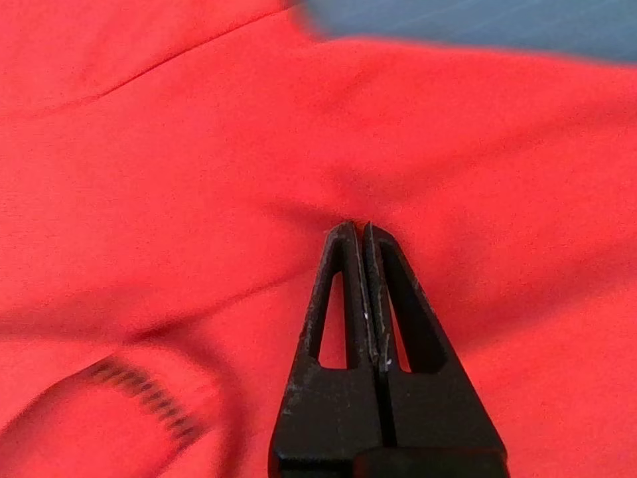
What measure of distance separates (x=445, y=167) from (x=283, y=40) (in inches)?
2.61

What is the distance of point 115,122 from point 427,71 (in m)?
0.106

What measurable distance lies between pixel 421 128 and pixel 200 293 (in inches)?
3.58

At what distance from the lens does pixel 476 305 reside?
0.138m

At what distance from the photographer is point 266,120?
14.2cm

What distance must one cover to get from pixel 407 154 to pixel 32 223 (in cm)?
13.2

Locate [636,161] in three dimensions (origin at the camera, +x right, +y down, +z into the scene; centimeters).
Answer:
(9.9, -2.4, 13.1)

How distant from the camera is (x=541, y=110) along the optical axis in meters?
0.132

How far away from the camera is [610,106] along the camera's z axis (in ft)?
0.429

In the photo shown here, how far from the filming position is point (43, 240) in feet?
0.495

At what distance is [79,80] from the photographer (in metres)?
0.146

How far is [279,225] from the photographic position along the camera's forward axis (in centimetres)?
14.6

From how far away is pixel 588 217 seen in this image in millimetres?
132

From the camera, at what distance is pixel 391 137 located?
0.139m

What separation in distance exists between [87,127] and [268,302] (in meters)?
0.087

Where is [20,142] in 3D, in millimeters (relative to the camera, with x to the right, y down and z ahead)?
(-104, -34, 148)

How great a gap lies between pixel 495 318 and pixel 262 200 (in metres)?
0.086

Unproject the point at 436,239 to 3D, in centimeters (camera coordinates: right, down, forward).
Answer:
(3.9, 0.0, 14.1)
